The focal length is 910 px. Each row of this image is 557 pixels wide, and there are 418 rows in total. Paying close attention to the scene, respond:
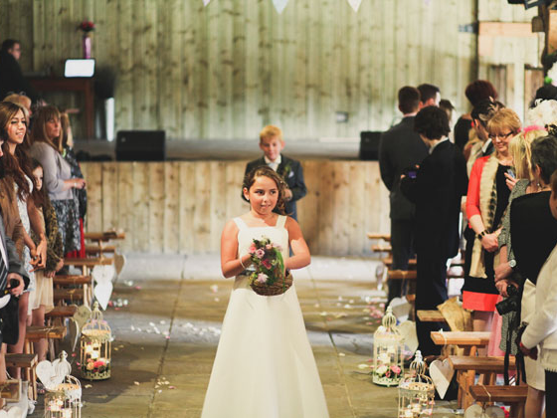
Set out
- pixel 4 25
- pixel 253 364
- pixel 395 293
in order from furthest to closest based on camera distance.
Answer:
pixel 4 25, pixel 395 293, pixel 253 364

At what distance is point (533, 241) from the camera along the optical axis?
3715 mm

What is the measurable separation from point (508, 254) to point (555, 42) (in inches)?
144

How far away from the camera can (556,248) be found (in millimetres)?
3465

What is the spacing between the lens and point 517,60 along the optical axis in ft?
49.7

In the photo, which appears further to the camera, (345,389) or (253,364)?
(345,389)

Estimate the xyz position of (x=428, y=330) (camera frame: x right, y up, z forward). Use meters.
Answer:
(0.92, -0.75, 5.58)

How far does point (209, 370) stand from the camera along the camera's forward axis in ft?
19.1

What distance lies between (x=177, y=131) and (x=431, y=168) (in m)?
10.5

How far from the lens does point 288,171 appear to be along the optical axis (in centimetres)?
702

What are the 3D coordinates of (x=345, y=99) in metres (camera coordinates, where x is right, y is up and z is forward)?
(1.15, 1.88, 15.56)

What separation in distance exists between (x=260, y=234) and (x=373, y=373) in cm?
165

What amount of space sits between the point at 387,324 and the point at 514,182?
2.22 m

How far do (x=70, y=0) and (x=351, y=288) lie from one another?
8.92 meters

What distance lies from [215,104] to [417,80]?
347cm

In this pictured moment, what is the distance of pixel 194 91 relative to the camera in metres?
15.5

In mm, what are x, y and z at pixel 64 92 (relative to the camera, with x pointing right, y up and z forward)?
(-3562, 1942, 15127)

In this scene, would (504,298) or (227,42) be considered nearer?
(504,298)

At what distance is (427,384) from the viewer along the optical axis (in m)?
4.58

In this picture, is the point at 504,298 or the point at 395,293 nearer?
the point at 504,298

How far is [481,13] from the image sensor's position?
15185 millimetres

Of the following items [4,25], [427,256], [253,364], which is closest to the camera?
[253,364]

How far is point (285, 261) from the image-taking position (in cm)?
427
